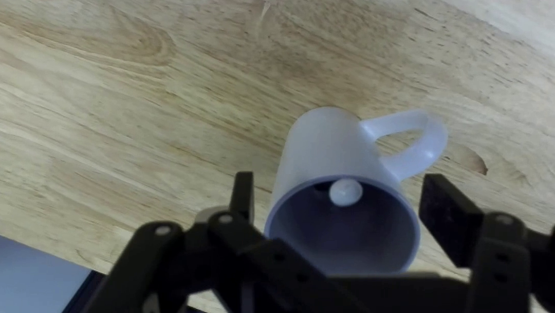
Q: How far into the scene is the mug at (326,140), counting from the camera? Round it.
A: 23 centimeters or so.
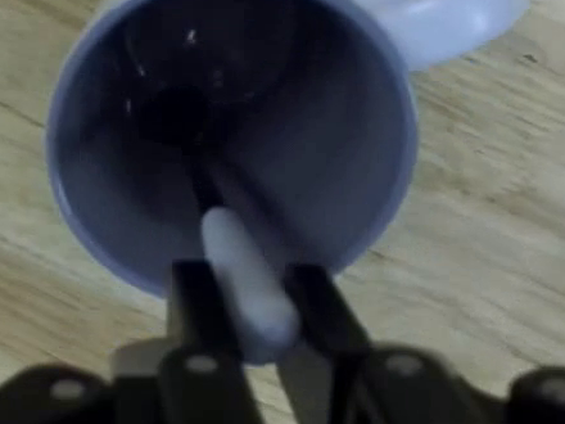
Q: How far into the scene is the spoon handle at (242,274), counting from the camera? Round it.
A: 17 centimeters or so.
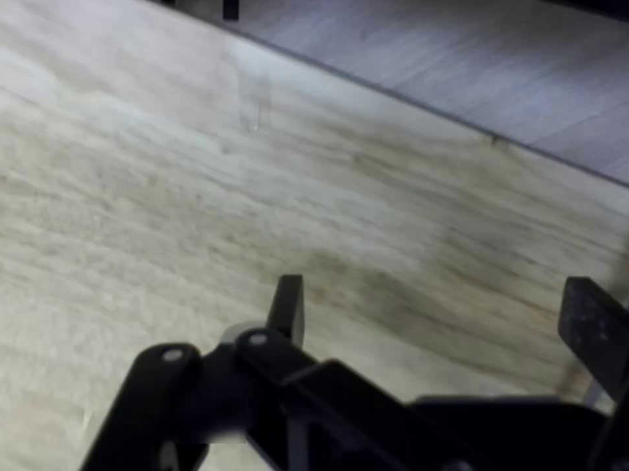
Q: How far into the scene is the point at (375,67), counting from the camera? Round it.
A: 21 centimeters or so.
